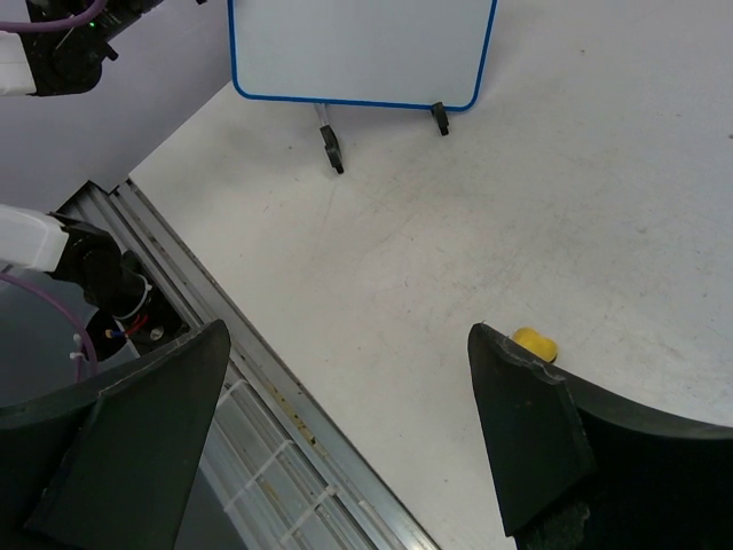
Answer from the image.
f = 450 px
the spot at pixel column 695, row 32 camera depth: 51 cm
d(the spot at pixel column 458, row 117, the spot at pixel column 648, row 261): 29 cm
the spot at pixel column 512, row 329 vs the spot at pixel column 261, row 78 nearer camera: The spot at pixel column 512, row 329
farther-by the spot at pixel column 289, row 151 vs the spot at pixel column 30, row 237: 20 cm
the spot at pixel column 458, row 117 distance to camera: 58 cm
